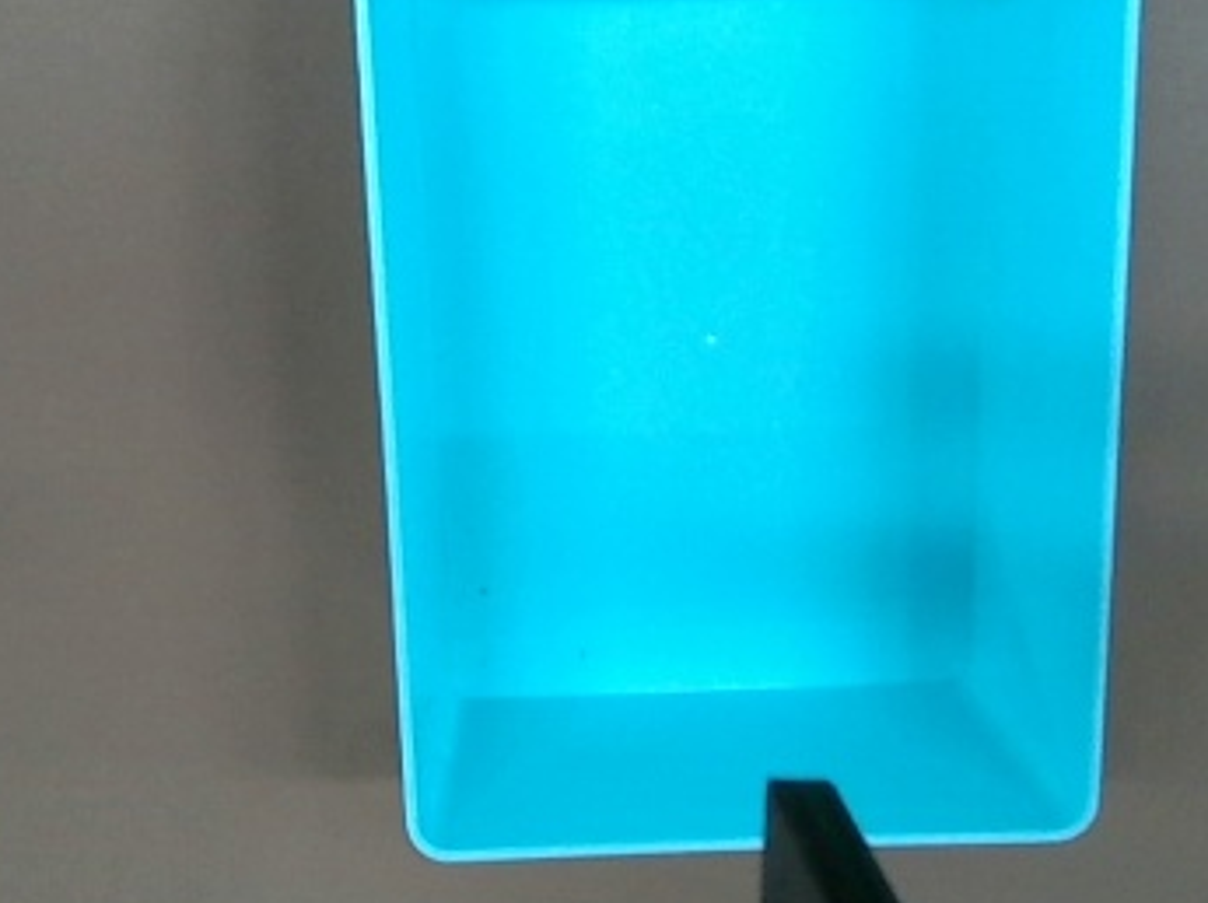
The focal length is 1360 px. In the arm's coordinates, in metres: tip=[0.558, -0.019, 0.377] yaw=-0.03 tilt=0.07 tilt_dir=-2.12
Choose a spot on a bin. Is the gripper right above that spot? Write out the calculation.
Bin: pixel (740, 337)
Going straight down, the gripper lands at: (462, 294)
Gap right in the picture ≈ 0.111 m
Gap up in the picture ≈ -0.019 m
Picture right, in the arm's axes = (cos(yaw), sin(yaw)) = (cos(-0.03), sin(-0.03)) = (1.000, -0.030)
Picture up, in the arm's axes = (-sin(yaw), cos(yaw)) = (0.030, 1.000)
Move = gap right × picture right + gap up × picture up = 0.111 × (1.000, -0.030) + (-0.019) × (0.030, 1.000) = (0.110, -0.022) m
Goal = tip + move = (0.558, -0.019) + (0.110, -0.022) = (0.668, -0.041) m
Distance to move = √(0.110² + (-0.022)²) = 0.112 m
Lined up (within 0.02 m)? 0.112 ≥ 0.02, so no
